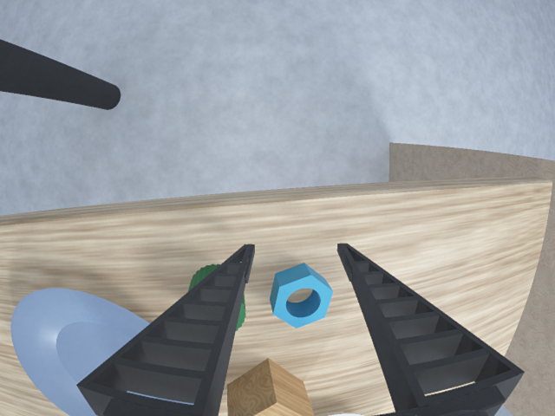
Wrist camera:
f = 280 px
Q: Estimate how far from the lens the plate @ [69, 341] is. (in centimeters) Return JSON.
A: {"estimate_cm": 15.4}
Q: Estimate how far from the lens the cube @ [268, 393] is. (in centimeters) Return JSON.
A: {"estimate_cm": 15.3}
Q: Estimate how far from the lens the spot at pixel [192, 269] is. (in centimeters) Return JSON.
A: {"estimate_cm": 15.8}
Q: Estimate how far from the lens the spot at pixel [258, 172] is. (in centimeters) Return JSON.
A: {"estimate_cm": 93.3}
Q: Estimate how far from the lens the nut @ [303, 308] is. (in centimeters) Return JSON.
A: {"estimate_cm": 16.7}
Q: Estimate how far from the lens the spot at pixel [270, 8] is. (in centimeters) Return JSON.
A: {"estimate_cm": 80.1}
